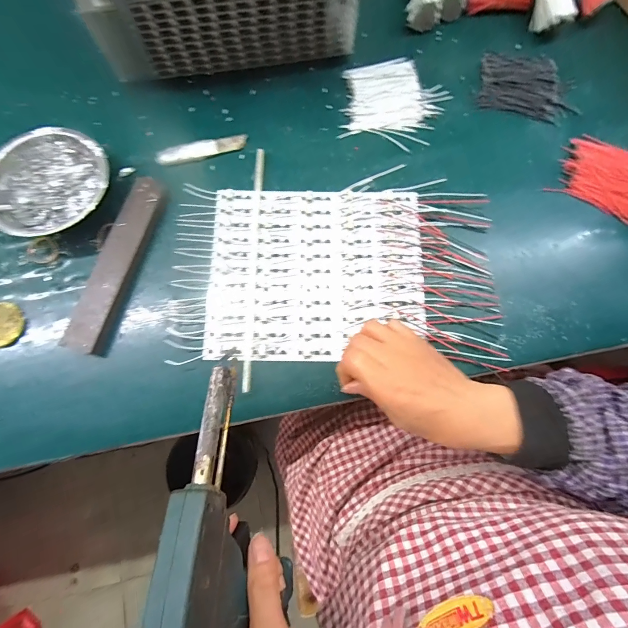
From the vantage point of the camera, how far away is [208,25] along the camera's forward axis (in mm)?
388

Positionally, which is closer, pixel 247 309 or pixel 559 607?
pixel 559 607

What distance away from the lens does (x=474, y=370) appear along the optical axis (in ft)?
1.140

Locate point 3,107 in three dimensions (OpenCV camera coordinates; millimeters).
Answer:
(-388, -258, 423)

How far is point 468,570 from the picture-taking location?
0.701 ft

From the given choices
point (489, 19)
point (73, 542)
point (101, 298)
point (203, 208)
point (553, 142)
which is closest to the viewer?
point (101, 298)

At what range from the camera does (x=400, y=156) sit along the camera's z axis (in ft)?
1.360

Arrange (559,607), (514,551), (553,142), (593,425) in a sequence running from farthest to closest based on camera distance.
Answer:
(553,142), (593,425), (514,551), (559,607)

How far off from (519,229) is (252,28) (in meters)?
0.390

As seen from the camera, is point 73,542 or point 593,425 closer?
point 593,425

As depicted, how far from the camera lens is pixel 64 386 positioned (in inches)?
13.67

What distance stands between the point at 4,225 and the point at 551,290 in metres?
0.579

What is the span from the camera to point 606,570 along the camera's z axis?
0.175m

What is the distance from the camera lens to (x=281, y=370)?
1.136ft

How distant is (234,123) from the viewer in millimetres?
420

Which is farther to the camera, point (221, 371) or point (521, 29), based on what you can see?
point (521, 29)

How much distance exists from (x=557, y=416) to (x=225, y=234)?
353 millimetres

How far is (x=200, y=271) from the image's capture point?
0.368 metres

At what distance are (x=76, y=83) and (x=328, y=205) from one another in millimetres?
368

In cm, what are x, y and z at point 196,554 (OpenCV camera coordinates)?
(-6.3, 13.0, 18.3)

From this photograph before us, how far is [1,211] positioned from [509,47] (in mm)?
656

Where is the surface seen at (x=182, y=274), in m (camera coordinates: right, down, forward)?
(-0.142, -0.042, 0.366)

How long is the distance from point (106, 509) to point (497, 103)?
162.2 cm
